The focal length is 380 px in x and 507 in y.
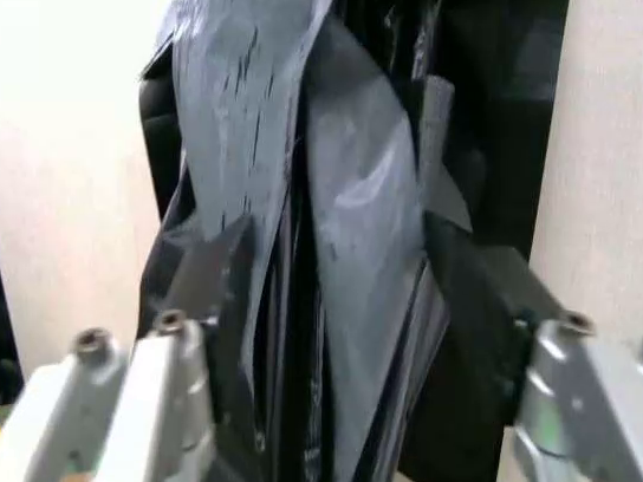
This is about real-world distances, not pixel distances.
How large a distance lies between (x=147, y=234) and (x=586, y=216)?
41.9 cm

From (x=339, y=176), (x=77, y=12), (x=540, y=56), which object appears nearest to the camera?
(x=339, y=176)

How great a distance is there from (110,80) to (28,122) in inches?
6.83

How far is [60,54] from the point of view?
43.3cm

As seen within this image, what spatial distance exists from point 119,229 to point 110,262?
0.045 metres

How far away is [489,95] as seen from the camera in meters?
0.227

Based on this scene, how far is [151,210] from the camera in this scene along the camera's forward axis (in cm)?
42.7

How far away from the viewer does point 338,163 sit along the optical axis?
135 millimetres

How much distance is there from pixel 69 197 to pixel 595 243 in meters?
0.560

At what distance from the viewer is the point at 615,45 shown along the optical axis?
23.8cm

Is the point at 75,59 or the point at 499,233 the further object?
the point at 75,59

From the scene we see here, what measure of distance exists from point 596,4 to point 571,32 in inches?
0.61

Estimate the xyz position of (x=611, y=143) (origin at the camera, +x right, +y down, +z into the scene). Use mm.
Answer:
(181, -46, 249)

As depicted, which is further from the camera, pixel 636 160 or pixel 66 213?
pixel 66 213

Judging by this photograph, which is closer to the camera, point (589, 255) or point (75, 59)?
point (589, 255)

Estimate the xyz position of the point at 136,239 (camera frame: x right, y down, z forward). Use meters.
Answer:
(-0.223, -0.002, 0.448)

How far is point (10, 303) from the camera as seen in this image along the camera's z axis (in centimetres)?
61.1

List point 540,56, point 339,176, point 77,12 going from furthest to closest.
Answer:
1. point 77,12
2. point 540,56
3. point 339,176

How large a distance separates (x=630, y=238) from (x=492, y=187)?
99mm

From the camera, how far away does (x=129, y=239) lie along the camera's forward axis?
1.484 feet

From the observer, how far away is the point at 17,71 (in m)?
0.472

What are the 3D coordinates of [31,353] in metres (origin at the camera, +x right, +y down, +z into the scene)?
(-0.490, 0.143, 0.616)

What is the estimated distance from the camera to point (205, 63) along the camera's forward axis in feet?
0.453
